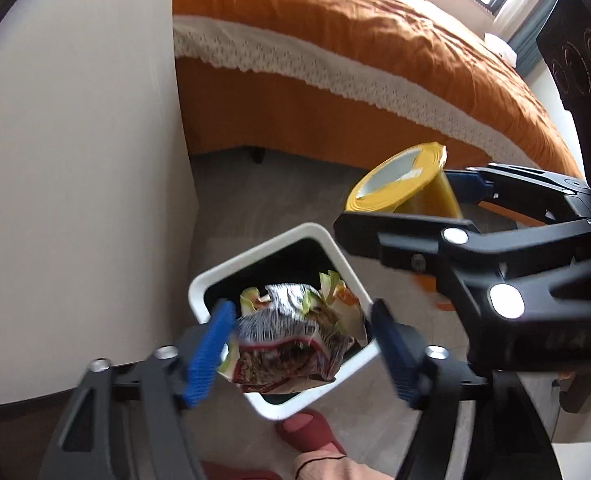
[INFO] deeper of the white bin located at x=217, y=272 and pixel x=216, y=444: pixel x=216, y=444
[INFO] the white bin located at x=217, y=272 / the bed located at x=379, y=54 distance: 0.420 m
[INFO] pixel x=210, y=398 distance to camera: 0.471 m
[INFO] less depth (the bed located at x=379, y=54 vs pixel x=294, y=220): the bed located at x=379, y=54
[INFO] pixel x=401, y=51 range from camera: 0.302 m
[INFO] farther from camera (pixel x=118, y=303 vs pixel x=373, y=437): pixel x=373, y=437
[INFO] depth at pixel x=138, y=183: 0.210 m
